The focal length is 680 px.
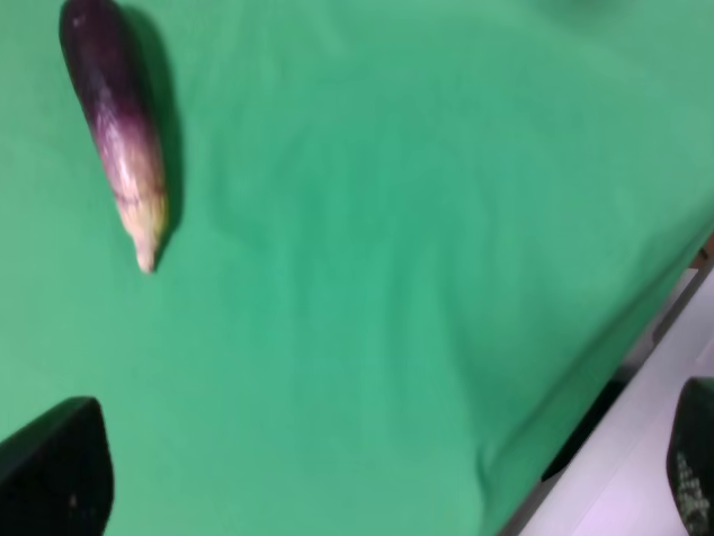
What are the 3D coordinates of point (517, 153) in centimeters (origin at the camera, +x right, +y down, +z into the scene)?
(9.8, -7.0, 41.7)

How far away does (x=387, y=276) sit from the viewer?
0.40 m

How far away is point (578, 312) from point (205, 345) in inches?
8.46

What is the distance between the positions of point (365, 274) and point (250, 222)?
2.93 inches

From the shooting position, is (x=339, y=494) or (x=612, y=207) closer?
(x=339, y=494)

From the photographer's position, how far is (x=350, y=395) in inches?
15.06

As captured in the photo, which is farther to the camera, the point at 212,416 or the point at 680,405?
the point at 212,416

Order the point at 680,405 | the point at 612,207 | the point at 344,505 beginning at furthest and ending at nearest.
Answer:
the point at 612,207
the point at 344,505
the point at 680,405

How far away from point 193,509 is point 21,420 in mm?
106

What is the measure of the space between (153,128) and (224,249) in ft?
0.26

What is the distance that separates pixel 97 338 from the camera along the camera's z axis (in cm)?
38.7

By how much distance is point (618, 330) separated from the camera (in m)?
0.41

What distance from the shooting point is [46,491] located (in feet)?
0.34

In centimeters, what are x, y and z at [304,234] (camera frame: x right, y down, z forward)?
(-3.1, -2.0, 40.3)

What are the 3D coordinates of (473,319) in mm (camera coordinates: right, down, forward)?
(67, 30, 394)

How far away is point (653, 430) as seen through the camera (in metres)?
0.39

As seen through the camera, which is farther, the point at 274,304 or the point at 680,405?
the point at 274,304

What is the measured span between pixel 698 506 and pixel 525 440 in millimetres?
283

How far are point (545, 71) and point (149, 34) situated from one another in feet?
0.81

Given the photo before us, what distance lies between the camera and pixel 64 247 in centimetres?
39.8

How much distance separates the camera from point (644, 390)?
0.39 m

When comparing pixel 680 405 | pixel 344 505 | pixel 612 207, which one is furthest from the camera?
pixel 612 207

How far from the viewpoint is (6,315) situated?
388mm
